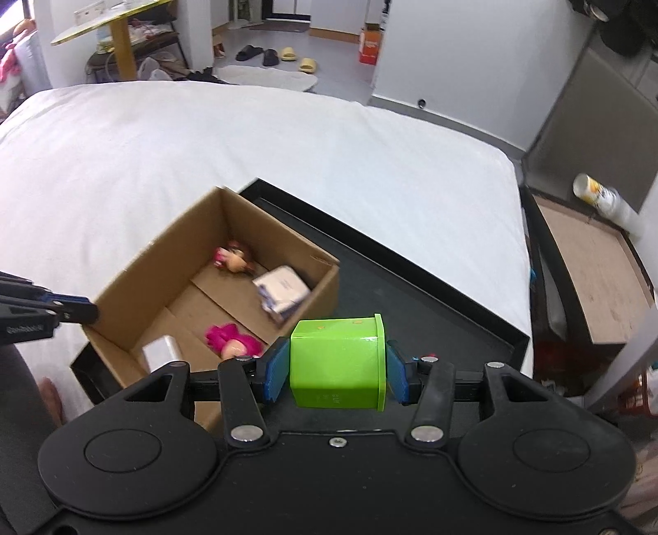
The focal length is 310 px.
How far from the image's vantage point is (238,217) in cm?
30.4

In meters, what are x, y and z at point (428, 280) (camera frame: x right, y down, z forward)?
(0.106, 0.011, 0.349)

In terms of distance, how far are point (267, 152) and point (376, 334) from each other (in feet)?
1.448

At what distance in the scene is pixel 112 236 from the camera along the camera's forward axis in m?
0.359

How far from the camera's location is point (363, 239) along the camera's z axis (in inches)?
14.37

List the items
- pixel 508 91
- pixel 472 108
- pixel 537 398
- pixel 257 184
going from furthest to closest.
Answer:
1. pixel 472 108
2. pixel 508 91
3. pixel 257 184
4. pixel 537 398

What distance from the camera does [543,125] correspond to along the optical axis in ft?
3.988

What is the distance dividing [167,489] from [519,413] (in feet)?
0.243

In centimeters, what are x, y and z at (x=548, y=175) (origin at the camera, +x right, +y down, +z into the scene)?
(51.5, -23.4, 59.4)

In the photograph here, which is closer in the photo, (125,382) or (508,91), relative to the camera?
(125,382)

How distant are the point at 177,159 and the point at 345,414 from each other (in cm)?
47.8

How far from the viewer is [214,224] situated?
1.023 ft

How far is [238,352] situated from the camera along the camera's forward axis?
268mm

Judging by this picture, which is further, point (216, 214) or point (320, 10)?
point (320, 10)

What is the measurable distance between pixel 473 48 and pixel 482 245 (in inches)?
49.89

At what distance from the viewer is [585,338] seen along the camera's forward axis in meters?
0.336

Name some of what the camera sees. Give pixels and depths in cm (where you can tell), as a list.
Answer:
- brown board (596, 268): 47.7 cm
- tipped cup (601, 198)
- box (156, 264): 26.3 cm
- green hexagonal block (337, 362): 12.8 cm

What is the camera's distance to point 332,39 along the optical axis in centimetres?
211.2
